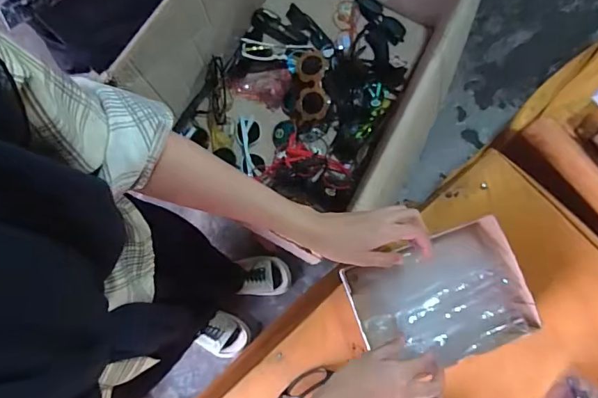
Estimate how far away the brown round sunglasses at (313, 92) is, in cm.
78.9
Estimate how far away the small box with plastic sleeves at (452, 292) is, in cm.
54.6
